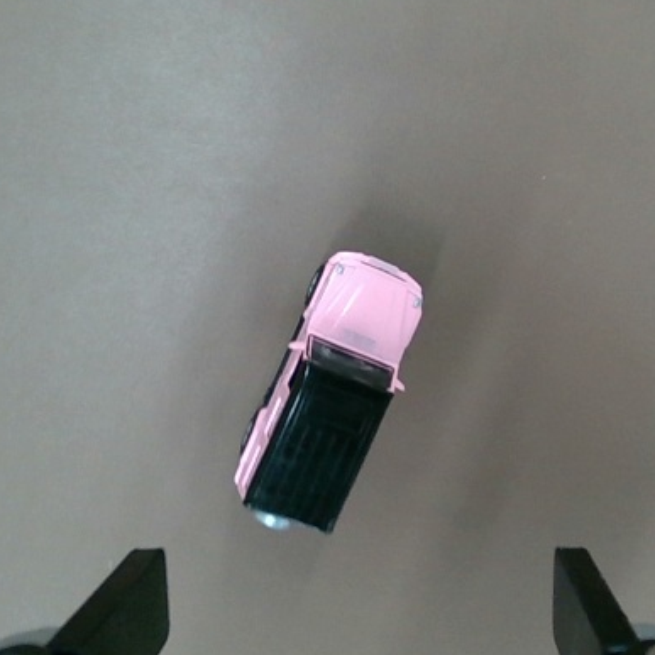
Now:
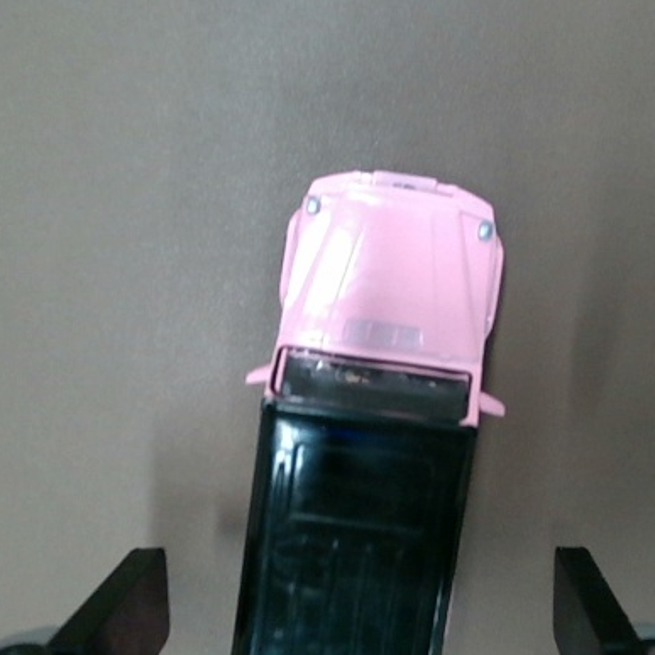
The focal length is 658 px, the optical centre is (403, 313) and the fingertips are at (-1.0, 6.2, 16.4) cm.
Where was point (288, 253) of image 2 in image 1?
[318, 282]
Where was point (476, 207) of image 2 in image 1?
[415, 289]
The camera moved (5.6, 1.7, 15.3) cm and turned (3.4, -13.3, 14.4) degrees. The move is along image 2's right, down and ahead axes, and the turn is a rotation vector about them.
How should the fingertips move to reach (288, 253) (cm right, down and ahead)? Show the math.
In image 1: (318, 282)
Lens distortion: small
With the camera's turn undone = (318, 282) rotated by (-3.4, 13.3, -14.4) degrees = (470, 324)
Shift in x = 470 − 288 = 182 px
Pixels from centre = 470 − 403 = 67 px
Depth = (focal length × move right − pixels from centre × move ahead) ÷ shift = (658 × 5.6 − 67 × 15.3) ÷ 182 = (3684.8 − 1025.1) ÷ 182 = 2659.7 ÷ 182 = 14.6 cm
Right of the camera = (x − centre x) × depth ÷ focal length = (288 − 403) × 14.6 ÷ 658 = -2.6 cm
Down from the camera = (y − centre y) × depth ÷ focal length = (253 − 313) × 14.6 ÷ 658 = -1.3 cm
Offset = (right, down, depth) − fingertips = (-2.6, -1.3, 14.6) − (-1.0, 6.2, 16.4) = (-1.6, -7.5, -1.8) cm
Would the fingertips close on that exact spot? no
